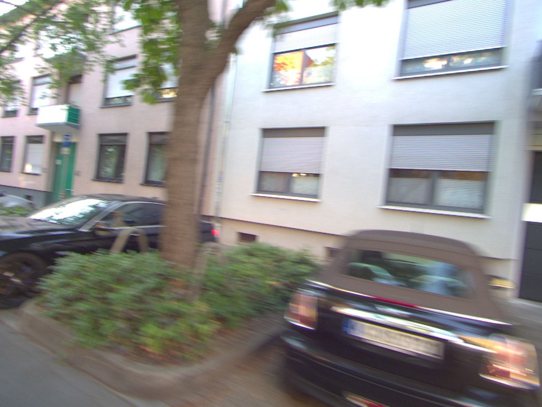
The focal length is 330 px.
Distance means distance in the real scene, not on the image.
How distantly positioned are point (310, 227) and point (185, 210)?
234 inches

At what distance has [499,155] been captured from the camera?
7.02 meters

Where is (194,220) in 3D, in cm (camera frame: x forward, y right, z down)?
(348, -80, 18)

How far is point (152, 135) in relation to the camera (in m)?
12.6

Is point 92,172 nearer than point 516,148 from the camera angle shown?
No

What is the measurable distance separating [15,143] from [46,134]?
3.30 metres

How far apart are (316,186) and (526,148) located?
180 inches

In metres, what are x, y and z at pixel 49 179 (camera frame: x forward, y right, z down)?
(16.28, -10.98, -1.13)

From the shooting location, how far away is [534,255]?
718 centimetres

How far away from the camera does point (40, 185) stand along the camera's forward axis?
16353 millimetres

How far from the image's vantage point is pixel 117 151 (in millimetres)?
13811

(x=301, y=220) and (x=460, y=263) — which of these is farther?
(x=301, y=220)

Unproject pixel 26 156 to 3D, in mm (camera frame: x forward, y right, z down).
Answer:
(17583, -13121, -2439)

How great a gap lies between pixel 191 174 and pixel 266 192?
6.57 metres

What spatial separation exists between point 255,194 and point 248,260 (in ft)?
14.3

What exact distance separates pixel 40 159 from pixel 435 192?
18.1 m

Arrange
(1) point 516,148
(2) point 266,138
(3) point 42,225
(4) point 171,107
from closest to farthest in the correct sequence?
(4) point 171,107, (3) point 42,225, (1) point 516,148, (2) point 266,138

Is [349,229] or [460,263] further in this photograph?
[349,229]

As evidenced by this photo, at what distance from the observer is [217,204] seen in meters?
10.3

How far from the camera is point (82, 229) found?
459 cm

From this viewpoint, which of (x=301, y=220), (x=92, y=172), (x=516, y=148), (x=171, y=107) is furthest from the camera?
(x=92, y=172)

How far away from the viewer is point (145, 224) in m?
5.55

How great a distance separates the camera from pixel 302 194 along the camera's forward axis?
9313mm
